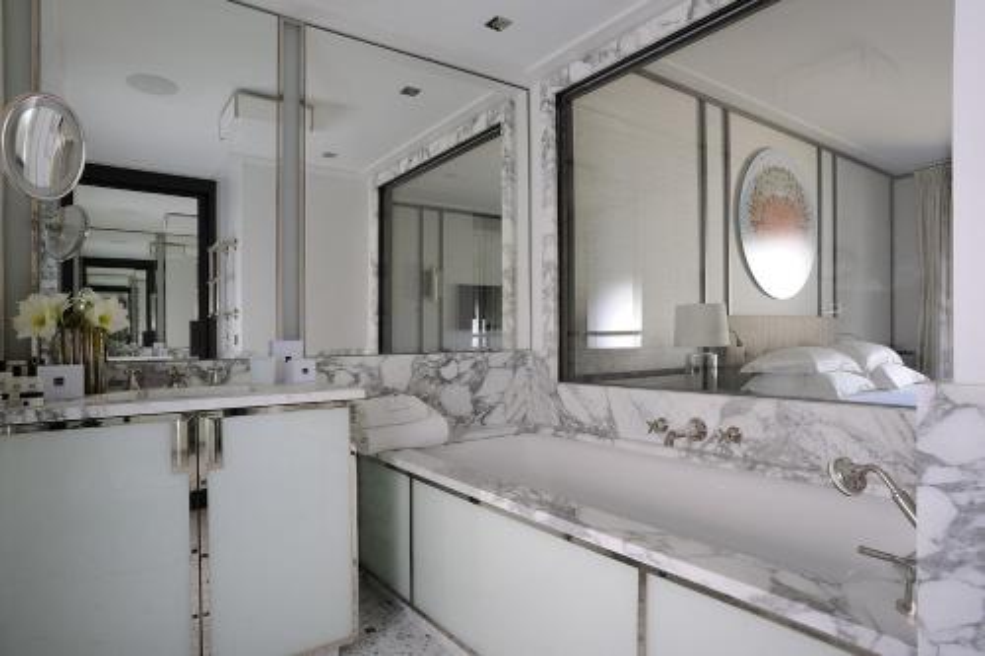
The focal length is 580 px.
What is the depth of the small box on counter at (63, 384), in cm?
171.8
